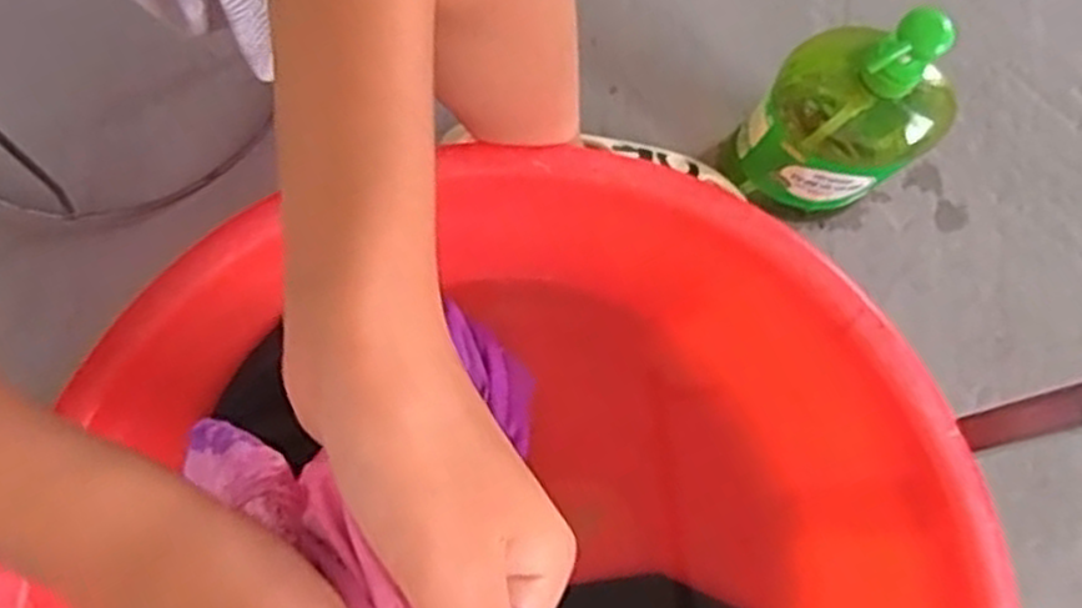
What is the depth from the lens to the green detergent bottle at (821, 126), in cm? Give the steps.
Edge pixels: (729, 181), (955, 26)
Actual size parallel to the image plane ≈ 19.9 cm
Size in pixels = √((955 − 729)² + (181 − 26)²) = 274 px
Focal length ≈ 930 px
Depth = focal length × actual size ÷ size in pixels = 930 × 19.9 ÷ 274 = 67.5 cm
